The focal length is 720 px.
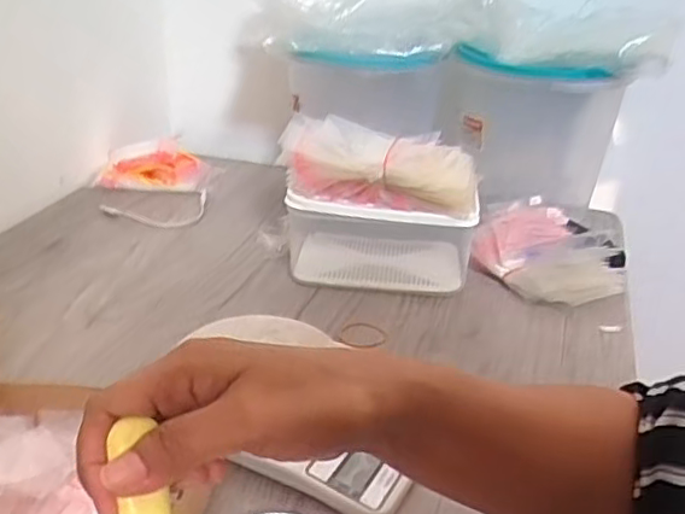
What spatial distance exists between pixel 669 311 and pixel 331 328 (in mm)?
624

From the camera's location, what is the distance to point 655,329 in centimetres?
108.6

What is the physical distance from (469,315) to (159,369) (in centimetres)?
46.7

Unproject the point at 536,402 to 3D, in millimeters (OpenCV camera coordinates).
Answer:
(103, 78, 386)

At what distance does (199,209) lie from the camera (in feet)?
2.965

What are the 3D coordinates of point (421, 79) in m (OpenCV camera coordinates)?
(0.093, -0.209, 0.846)

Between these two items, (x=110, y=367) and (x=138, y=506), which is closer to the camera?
(x=138, y=506)

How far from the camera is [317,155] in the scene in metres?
0.662

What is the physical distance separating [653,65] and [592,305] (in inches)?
11.46

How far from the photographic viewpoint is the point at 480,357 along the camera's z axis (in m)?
0.639

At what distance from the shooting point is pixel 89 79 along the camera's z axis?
46.05 inches

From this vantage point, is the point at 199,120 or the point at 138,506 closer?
the point at 138,506

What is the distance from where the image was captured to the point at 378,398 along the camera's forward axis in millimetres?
298

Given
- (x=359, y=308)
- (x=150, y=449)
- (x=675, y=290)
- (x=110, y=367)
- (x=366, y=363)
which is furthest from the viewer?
(x=675, y=290)

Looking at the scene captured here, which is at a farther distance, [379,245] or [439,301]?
[379,245]

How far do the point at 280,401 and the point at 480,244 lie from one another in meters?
0.529

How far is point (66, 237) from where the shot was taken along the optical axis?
2.623 feet

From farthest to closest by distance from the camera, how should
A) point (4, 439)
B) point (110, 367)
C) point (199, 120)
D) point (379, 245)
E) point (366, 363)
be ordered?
point (199, 120) → point (379, 245) → point (110, 367) → point (4, 439) → point (366, 363)

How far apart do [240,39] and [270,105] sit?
0.420 feet

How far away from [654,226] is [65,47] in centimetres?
94.9

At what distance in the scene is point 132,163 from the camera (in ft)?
3.127

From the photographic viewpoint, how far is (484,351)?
64.9 centimetres

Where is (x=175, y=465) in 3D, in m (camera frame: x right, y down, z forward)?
(-0.063, 0.078, 0.270)
